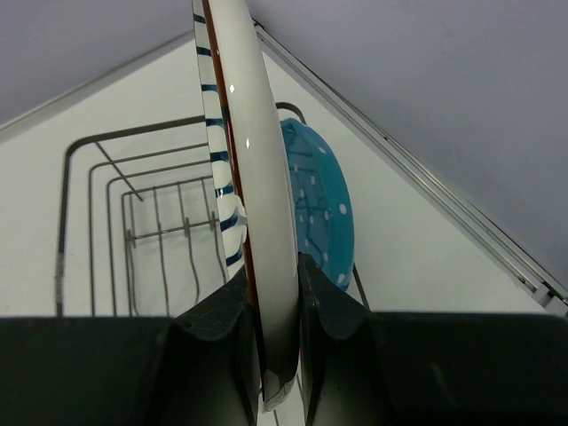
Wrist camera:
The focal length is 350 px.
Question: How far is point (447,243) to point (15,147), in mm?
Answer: Best guess: 595 mm.

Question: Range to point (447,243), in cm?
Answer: I'd estimate 44.0 cm.

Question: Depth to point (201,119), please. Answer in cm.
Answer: The depth is 38.7 cm.

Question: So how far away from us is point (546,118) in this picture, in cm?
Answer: Close to 34.9 cm.

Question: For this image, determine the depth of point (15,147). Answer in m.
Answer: Looks like 0.480 m.

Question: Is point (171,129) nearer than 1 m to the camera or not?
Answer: yes

